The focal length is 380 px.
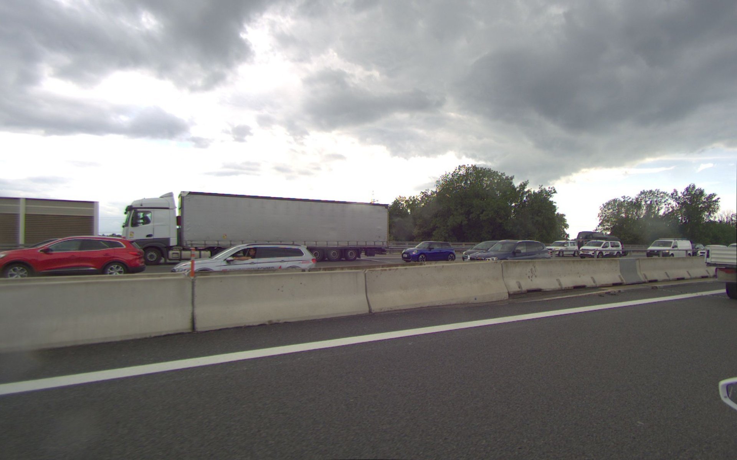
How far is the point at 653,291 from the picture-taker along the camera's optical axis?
417 inches

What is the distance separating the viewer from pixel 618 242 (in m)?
37.0

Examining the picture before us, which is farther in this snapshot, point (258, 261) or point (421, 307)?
point (258, 261)

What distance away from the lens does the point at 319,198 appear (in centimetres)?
2512

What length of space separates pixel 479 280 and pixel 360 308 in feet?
11.2

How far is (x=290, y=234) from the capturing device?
24.2 metres

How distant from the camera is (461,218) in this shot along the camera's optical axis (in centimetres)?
7728

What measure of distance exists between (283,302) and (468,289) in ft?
14.5

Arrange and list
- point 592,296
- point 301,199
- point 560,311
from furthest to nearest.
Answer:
1. point 301,199
2. point 592,296
3. point 560,311

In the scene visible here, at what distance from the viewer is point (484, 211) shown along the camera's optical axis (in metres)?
74.9

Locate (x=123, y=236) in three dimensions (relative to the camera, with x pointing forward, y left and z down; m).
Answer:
(14.07, 9.24, 0.12)

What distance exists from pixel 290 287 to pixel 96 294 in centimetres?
279

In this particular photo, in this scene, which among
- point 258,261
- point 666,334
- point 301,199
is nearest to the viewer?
point 666,334

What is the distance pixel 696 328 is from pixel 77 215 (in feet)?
109

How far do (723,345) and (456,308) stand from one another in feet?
13.3

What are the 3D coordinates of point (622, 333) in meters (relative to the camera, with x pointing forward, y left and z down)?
(5.88, -3.90, 1.51)

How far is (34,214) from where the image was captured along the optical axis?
84.0 ft

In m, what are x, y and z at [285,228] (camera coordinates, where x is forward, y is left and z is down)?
(24.00, 5.48, -0.24)

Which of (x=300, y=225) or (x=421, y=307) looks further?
(x=300, y=225)

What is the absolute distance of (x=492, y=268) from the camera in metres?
9.44

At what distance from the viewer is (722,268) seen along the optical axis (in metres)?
8.36

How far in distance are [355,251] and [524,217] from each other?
61.9 meters

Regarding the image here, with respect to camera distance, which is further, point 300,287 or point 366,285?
point 366,285
